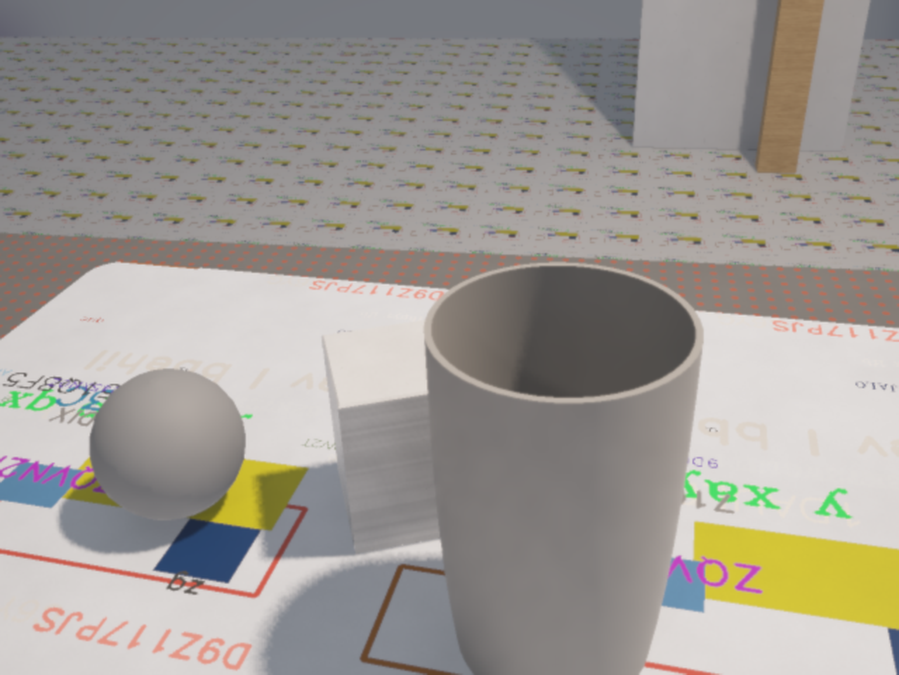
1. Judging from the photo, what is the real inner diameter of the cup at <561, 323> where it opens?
6.9 centimetres.
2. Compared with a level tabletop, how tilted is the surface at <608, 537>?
89 degrees.
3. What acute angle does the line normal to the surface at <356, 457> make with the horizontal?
0 degrees.
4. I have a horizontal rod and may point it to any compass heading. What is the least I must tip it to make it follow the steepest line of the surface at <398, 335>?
0 degrees.
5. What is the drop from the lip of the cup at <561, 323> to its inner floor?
10.8 centimetres.
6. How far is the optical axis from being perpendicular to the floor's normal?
31 degrees.
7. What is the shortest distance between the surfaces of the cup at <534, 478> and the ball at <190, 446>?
9.2 centimetres.
